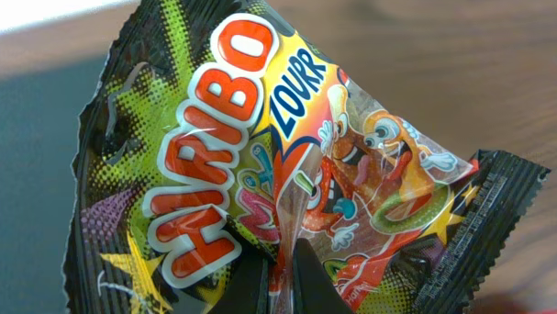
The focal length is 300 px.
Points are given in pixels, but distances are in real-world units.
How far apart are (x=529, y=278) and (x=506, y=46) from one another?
0.192 m

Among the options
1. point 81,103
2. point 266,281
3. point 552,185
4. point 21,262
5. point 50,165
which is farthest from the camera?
point 81,103

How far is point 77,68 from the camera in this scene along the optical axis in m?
0.301

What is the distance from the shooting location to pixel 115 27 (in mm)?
306

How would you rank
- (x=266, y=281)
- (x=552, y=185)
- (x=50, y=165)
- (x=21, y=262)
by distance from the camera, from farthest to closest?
(x=50, y=165)
(x=552, y=185)
(x=21, y=262)
(x=266, y=281)

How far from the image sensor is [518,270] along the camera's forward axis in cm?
22.9

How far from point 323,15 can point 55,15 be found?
28.9 cm

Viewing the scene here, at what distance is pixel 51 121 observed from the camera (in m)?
0.291

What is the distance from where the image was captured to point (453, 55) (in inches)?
10.33

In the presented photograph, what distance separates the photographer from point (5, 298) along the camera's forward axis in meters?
0.197

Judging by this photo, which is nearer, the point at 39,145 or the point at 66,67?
the point at 39,145

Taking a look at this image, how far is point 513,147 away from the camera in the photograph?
0.800ft

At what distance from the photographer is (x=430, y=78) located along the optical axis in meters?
0.261

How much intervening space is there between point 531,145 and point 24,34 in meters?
0.505

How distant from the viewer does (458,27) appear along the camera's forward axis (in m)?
0.266

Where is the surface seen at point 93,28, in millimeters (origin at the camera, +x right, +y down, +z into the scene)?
(-196, -136, 309)

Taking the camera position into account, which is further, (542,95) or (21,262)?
(542,95)

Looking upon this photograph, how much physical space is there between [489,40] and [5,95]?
0.474 meters

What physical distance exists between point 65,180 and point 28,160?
5.7cm

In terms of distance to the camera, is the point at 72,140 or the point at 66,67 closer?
the point at 72,140

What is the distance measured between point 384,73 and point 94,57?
0.287m

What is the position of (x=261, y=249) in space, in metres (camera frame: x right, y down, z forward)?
(-0.005, 0.026, 0.084)

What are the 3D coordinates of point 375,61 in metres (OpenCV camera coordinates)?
(0.088, -0.086, 0.269)
